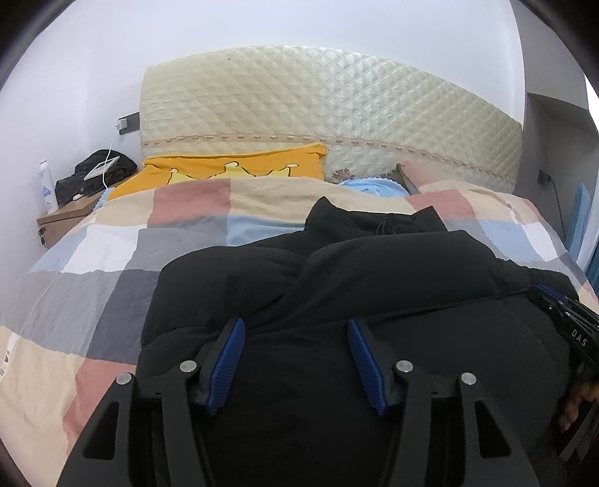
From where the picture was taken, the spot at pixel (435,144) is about 68 cm away.
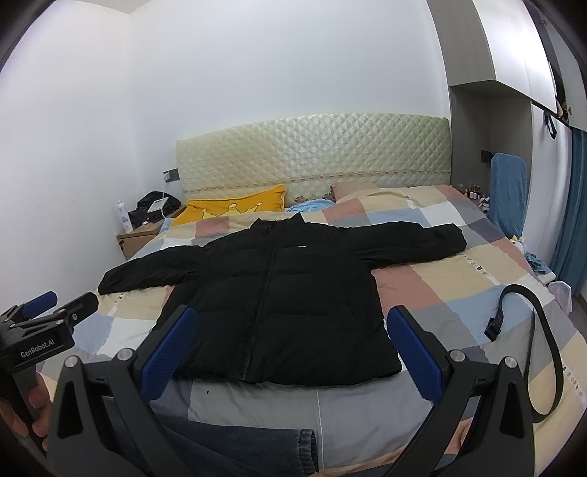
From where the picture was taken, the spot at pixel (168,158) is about 135 cm away.
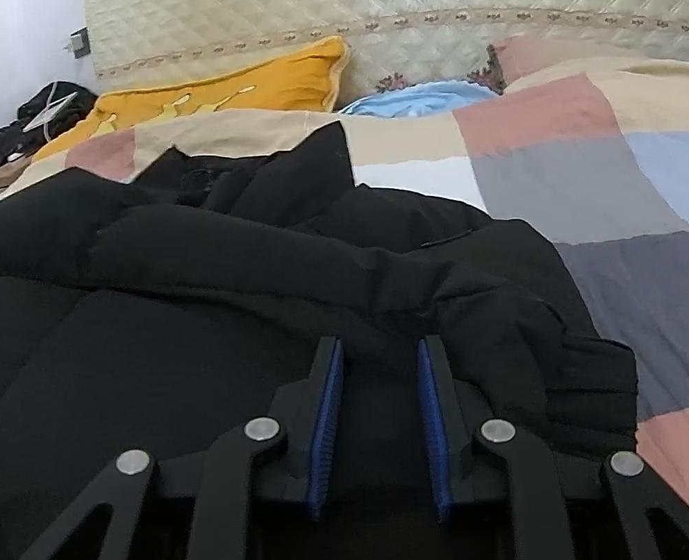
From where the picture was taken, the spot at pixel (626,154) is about 34 cm away.
